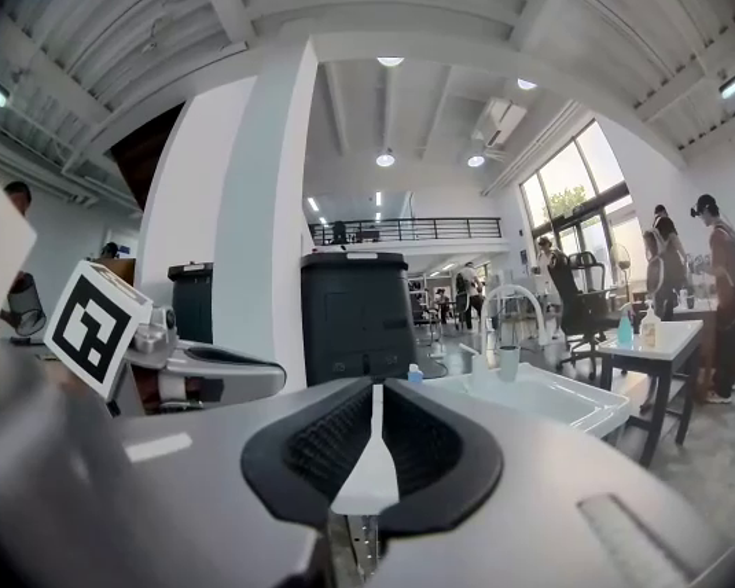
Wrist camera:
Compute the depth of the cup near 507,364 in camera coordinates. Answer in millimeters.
631 mm
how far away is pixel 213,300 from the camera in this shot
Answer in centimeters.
55.9 cm
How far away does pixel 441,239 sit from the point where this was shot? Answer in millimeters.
5661 mm
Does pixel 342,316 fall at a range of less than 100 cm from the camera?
yes
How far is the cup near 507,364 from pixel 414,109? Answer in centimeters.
560.9 cm
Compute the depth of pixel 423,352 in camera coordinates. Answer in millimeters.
3240 mm
